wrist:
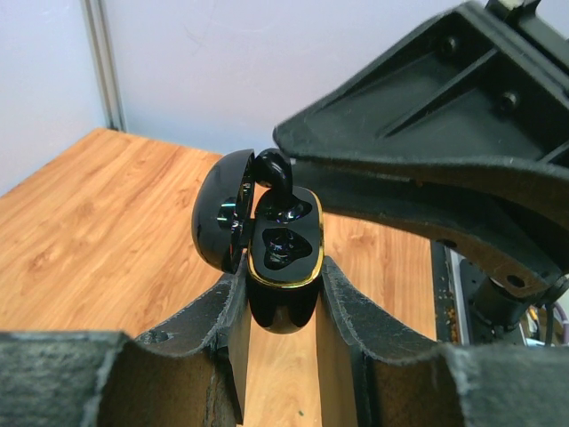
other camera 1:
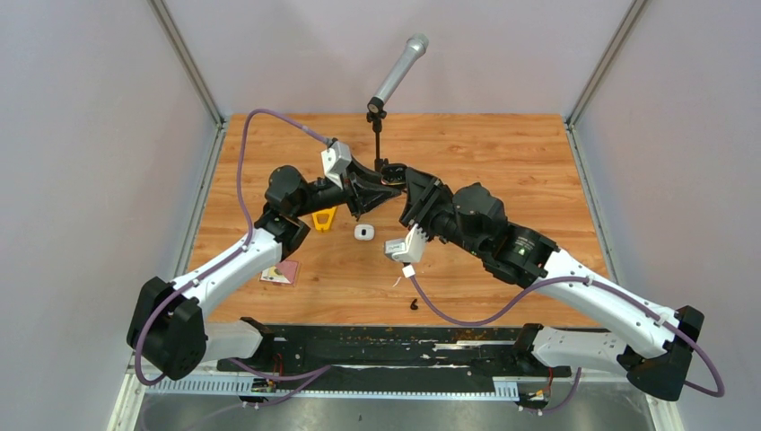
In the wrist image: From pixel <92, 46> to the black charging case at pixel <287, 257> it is thirty-two inches.
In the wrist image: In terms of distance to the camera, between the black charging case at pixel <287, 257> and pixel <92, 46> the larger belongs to pixel <92, 46>.
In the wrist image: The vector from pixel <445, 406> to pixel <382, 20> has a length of twenty-seven inches.
